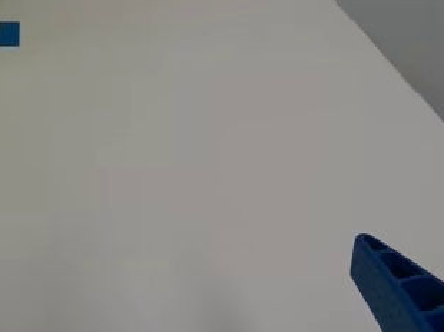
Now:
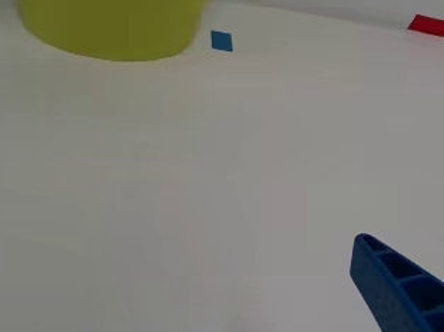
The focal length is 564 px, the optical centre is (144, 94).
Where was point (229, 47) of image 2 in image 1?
[16, 40]
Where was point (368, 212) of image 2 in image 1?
[139, 219]
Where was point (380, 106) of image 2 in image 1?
[169, 79]
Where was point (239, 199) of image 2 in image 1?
[5, 241]
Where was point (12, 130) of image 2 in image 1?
out of view
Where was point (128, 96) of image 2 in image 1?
out of view
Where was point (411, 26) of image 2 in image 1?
out of view
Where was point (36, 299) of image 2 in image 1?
out of view
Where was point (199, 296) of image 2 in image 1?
out of view
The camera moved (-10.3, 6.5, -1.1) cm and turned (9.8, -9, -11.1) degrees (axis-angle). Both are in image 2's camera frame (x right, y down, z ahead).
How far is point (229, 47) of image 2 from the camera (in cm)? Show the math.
Match in image 1: (16, 40)
Lens distortion: small
Corrected for the turn = (16, 40) rotated by (-9.8, 9, 11.1) degrees = (110, 122)
Shift in x = 110 - 229 = -119 px
Pixels from centre = 110 - 144 = -34 px
Depth = (focal length · move right - pixels from centre · move ahead) / shift = (564 · (-10.3) - (-34) · (-1.1)) / (-119) = (-5809.2 - 37.4) / (-119) = -5846.6 / (-119) = 49.1 cm
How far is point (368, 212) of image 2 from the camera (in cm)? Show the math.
Match in image 1: (139, 219)
Lens distortion: small
Corrected for the turn = (139, 219) rotated by (-9.8, 9, 11.1) degrees = (195, 332)
Shift in x = 195 - 368 = -173 px
Pixels from centre = 195 - 144 = 51 px
Depth = (focal length · move right - pixels from centre · move ahead) / shift = (564 · (-10.3) - 51 · (-1.1)) / (-173) = (-5809.2 - (-56.1)) / (-173) = -5753.1 / (-173) = 33.3 cm
